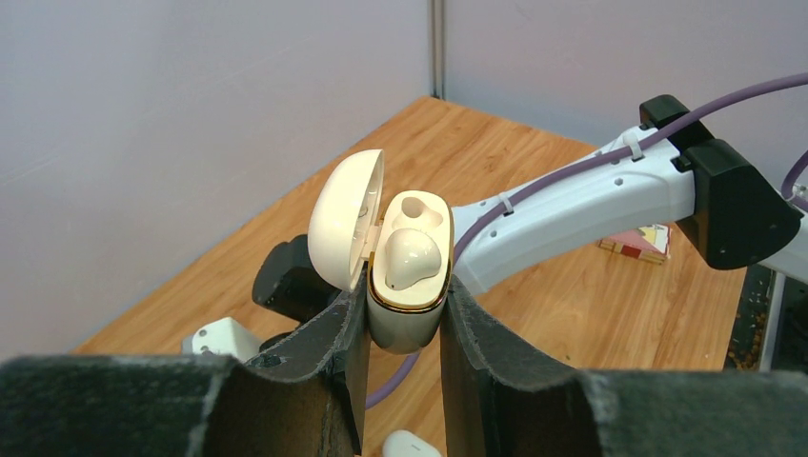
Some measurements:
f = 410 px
the white charging case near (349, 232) horizontal side vs hand: left
the lid from gripper fingertips: 5.4 centimeters
fingertip-to-white earbud near (414, 252) lateral offset: right 0.2 centimeters
the white earbud near (414, 252) depth estimate: 10.7 centimeters
